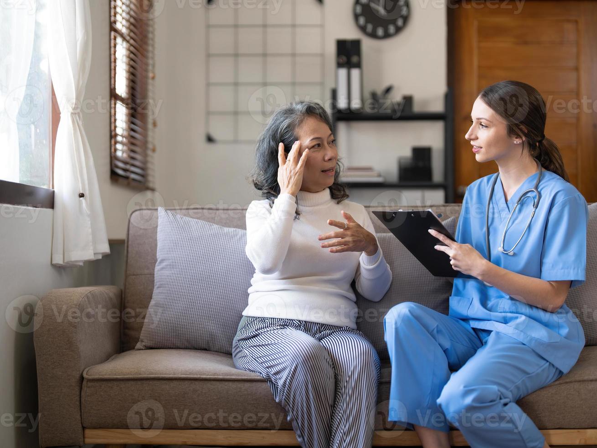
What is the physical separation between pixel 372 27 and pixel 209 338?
273 centimetres

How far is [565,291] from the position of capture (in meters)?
1.44

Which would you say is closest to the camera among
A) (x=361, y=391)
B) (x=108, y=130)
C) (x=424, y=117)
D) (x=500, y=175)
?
(x=361, y=391)

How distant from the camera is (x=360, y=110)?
3695 millimetres

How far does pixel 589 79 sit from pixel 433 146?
3.80ft

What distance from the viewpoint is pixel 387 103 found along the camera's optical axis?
12.5 ft

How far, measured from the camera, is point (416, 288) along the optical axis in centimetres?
182

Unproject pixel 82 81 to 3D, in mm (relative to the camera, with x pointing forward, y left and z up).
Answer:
(2082, 771, 509)

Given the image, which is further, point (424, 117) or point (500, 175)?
point (424, 117)

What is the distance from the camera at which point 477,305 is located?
154cm

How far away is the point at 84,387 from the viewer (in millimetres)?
1489

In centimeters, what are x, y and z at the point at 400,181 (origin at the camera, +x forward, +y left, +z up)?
(374, -66, 27)

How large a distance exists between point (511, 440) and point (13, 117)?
5.33 feet

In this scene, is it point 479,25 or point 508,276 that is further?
point 479,25

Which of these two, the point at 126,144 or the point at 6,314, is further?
the point at 126,144

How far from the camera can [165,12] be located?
3.72m

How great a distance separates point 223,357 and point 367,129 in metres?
2.48

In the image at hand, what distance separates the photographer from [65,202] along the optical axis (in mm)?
1936

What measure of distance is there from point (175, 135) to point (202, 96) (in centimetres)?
32

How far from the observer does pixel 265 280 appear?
5.52ft

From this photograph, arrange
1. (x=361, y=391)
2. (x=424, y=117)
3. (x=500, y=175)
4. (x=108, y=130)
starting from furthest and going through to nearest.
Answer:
(x=424, y=117) → (x=108, y=130) → (x=500, y=175) → (x=361, y=391)

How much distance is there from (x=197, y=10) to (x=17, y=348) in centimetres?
285

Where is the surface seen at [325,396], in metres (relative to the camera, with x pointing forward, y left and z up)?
(1.39, -0.06, -0.41)
